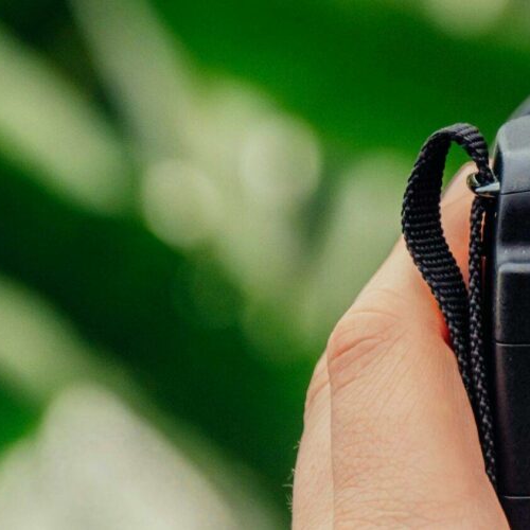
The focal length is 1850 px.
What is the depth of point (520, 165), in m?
0.263
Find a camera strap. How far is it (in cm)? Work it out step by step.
Pixel: (445, 265)
Opposite edges: (438, 130), (492, 482)
Span in pixels = sqrt((492 - 438)**2 + (482 - 130)**2) = 356 px
Physical span ~ 5.3 cm
Depth = focal length * physical span / span in pixels = 1850 * 5.3 / 356 = 27.5 cm
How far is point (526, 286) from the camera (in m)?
0.260
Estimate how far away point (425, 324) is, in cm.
28.5
